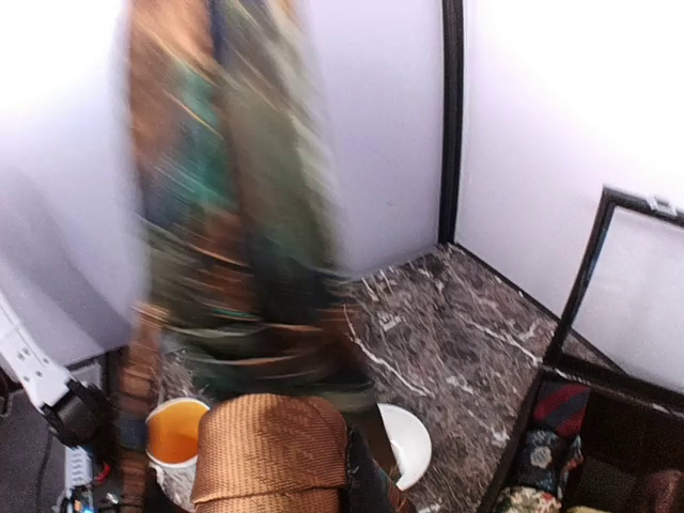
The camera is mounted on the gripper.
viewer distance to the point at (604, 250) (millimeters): 319
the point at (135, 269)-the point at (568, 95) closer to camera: point at (568, 95)
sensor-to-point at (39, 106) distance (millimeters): 360
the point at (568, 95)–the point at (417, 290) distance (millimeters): 433
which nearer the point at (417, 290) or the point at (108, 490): point at (108, 490)
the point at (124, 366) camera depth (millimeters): 561
